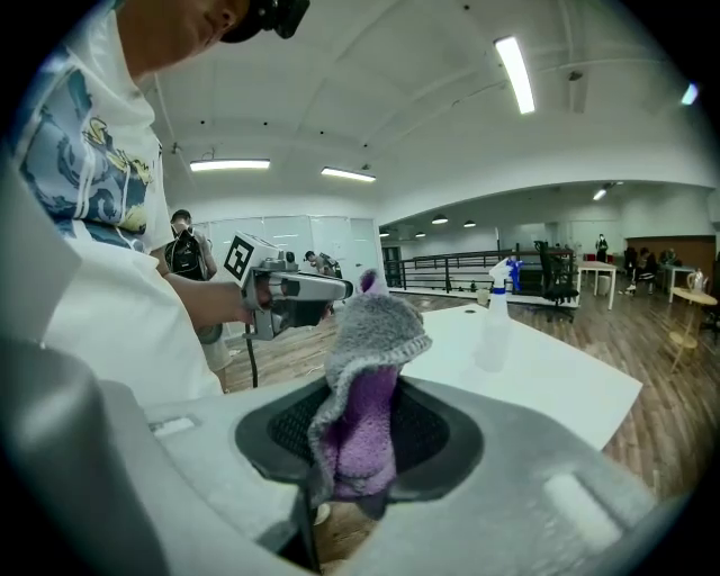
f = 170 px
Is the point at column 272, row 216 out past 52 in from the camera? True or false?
True.
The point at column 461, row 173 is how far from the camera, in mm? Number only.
2779
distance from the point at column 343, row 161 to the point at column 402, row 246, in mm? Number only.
3248
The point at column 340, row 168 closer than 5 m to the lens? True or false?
True.
